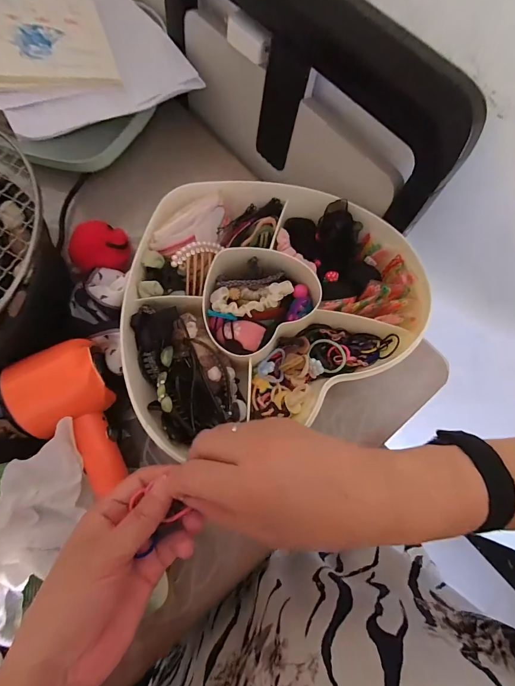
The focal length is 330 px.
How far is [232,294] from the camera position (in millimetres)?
321

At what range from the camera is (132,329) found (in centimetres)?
31.0

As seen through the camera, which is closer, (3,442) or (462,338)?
(3,442)

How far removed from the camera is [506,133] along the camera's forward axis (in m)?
0.247

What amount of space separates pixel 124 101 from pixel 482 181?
37.5 centimetres

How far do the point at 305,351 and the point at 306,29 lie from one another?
27.6 cm

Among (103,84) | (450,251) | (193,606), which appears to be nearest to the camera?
(193,606)

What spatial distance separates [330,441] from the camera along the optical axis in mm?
199

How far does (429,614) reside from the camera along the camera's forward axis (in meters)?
0.235

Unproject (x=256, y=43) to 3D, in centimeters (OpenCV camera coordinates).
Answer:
(-0.1, -29.5, 33.8)

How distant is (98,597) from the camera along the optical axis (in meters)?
0.192

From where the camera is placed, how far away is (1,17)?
14.87 inches

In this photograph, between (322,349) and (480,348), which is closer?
(322,349)

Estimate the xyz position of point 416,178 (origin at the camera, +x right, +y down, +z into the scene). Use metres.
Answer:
(0.135, -0.139, 0.286)

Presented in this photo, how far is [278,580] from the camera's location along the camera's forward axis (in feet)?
0.960

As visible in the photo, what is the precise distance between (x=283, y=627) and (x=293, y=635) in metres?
0.013

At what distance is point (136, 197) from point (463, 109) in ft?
1.174

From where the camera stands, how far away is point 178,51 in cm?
40.1

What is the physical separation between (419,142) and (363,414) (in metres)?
0.247

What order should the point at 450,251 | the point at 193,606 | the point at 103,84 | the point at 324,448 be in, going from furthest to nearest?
the point at 103,84, the point at 450,251, the point at 193,606, the point at 324,448

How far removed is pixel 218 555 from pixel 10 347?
274 mm

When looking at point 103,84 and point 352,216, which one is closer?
point 352,216

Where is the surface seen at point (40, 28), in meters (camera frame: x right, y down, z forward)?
(-0.248, -0.359, 0.393)
